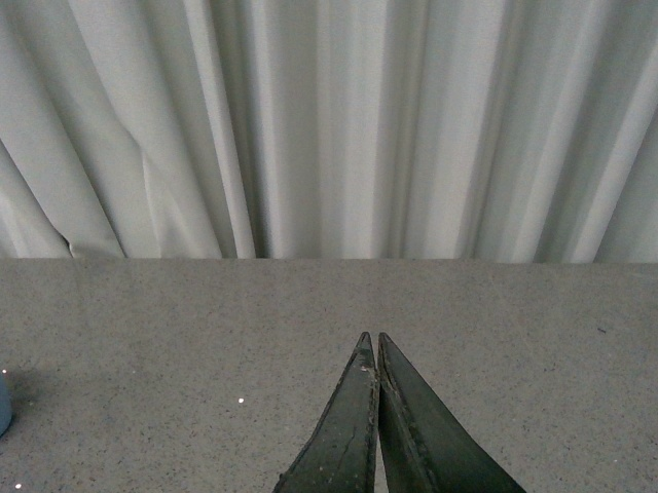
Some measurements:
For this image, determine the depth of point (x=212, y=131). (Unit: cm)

roughly 56.7 cm

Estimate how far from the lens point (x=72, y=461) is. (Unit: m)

roughly 0.362 m

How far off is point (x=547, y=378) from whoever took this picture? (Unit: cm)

roughly 44.1 cm

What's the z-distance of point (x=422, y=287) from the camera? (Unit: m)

roughly 0.582 m

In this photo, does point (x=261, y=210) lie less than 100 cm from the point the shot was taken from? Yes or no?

yes

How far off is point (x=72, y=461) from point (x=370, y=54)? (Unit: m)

roughly 0.532 m

